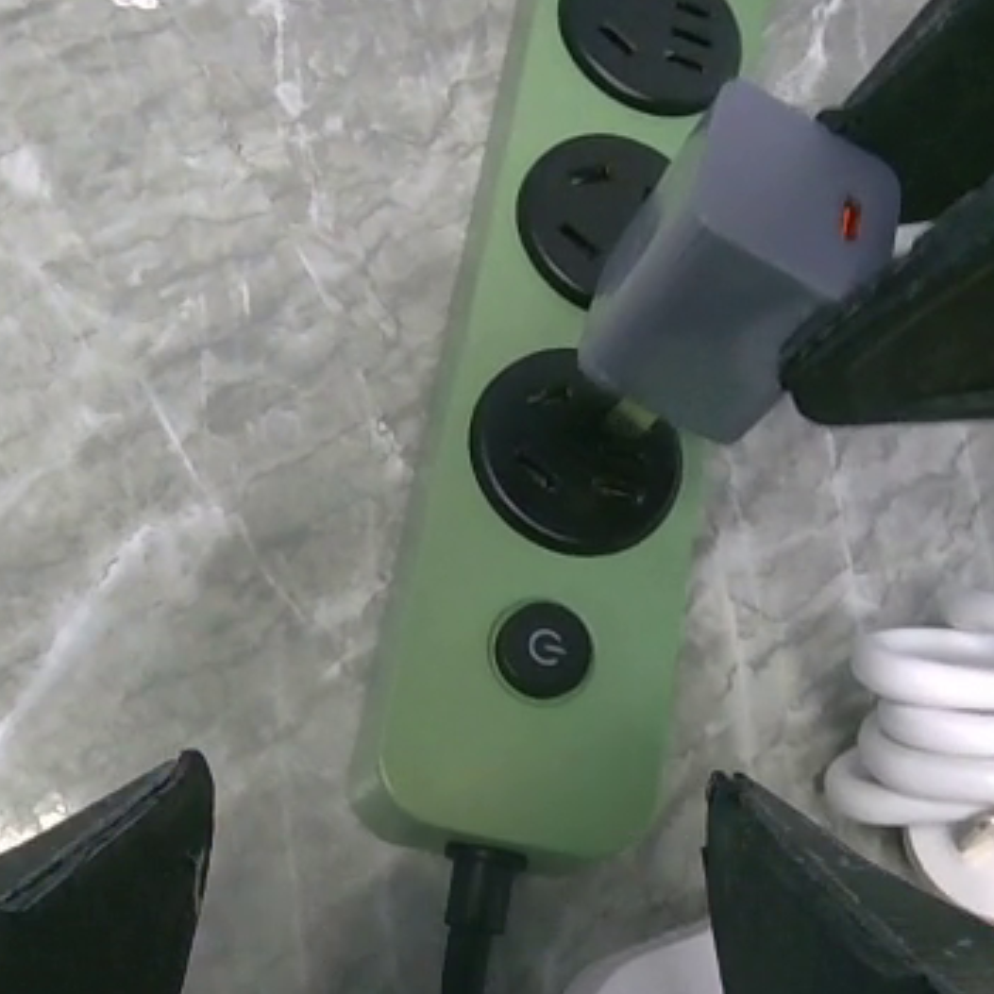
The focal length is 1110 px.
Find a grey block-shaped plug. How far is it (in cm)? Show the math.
Location: (771, 216)
Edges: (649, 408), (832, 135)
Apparent span = √((832 - 649)² + (408 - 135)²) = 329 px
Physical span ≈ 4.1 cm
Depth = focal length × physical span / apparent span = 1110 × 4.1 / 329 = 13.8 cm
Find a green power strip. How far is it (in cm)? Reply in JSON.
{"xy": [463, 760], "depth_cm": 16.8}
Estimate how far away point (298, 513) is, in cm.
20.1
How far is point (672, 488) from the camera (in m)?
0.187
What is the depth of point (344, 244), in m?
0.216
